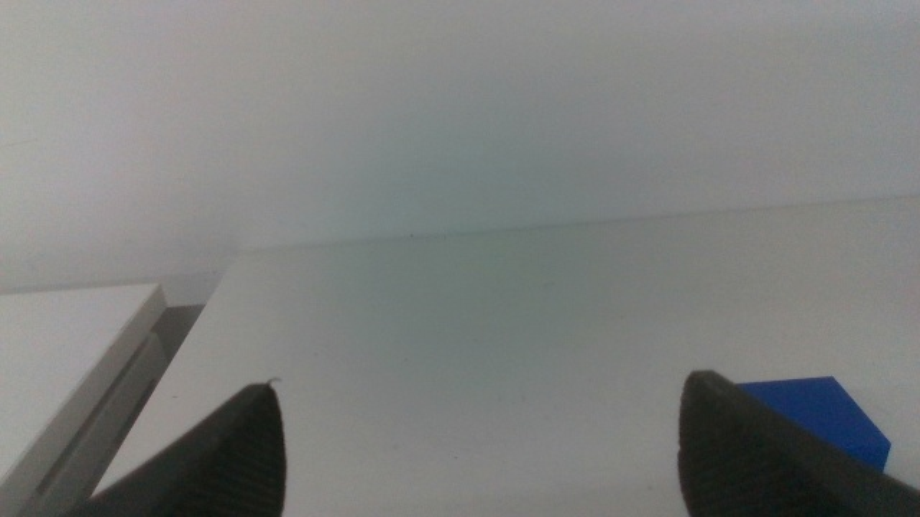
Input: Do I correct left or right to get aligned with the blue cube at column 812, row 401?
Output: right
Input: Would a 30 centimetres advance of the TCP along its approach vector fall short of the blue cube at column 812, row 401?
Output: no
